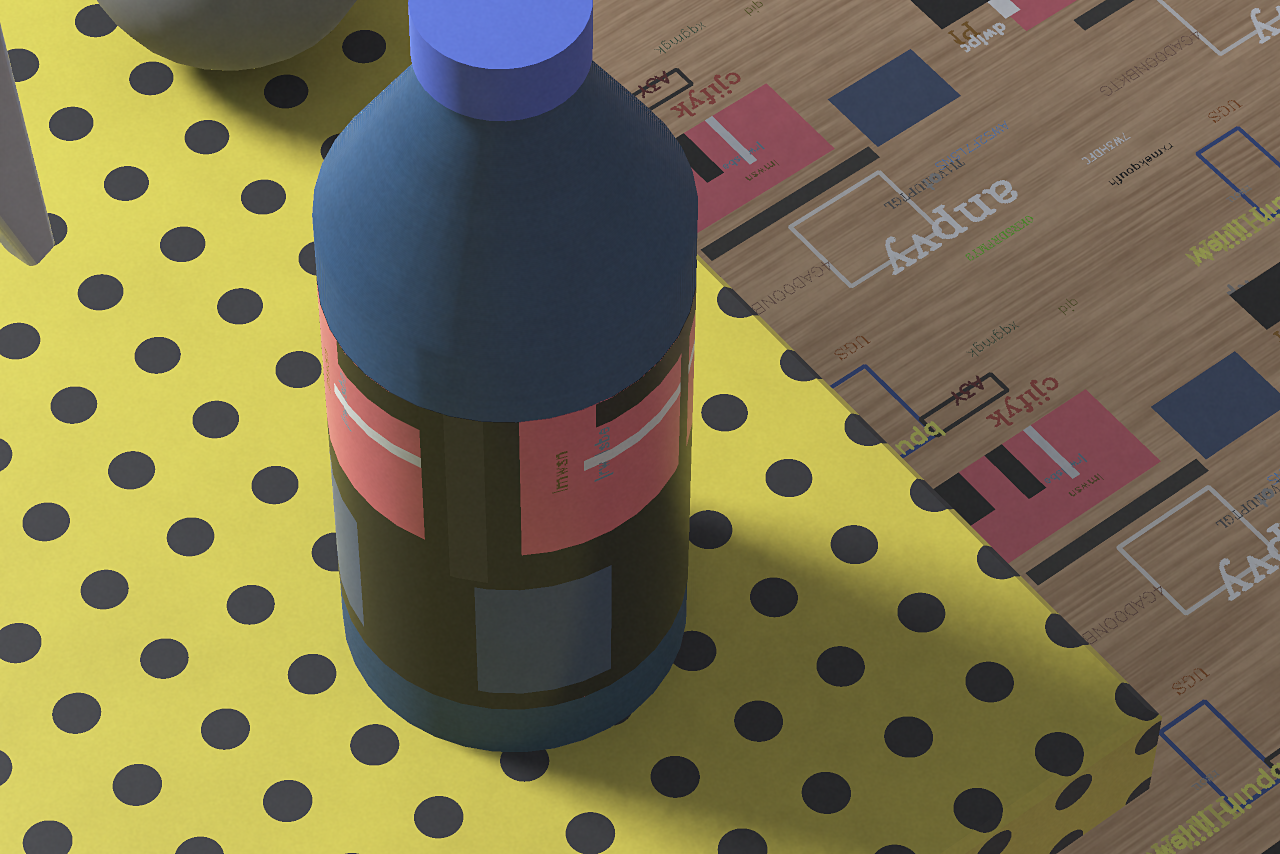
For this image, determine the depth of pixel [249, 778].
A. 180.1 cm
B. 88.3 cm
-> B
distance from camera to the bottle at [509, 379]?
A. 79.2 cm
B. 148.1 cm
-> A
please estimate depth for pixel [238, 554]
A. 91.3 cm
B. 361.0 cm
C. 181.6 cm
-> A
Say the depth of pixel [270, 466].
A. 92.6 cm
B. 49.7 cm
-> A
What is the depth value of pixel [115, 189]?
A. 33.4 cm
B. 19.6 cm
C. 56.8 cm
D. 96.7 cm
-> D
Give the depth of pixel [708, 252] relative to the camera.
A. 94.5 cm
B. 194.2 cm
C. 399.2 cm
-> B
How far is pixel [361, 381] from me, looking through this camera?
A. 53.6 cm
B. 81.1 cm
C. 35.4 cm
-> B
